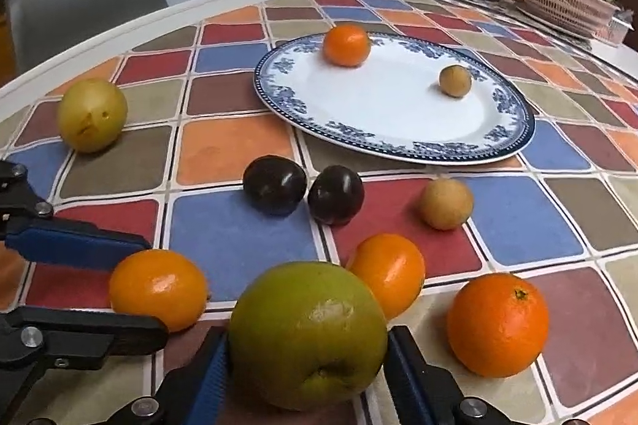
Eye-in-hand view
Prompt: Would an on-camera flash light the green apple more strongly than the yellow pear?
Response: yes

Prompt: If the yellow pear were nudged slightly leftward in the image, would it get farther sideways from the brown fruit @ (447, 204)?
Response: yes

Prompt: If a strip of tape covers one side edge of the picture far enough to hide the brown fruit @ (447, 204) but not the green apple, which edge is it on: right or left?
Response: right

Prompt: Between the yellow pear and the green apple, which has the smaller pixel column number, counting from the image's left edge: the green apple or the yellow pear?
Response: the yellow pear

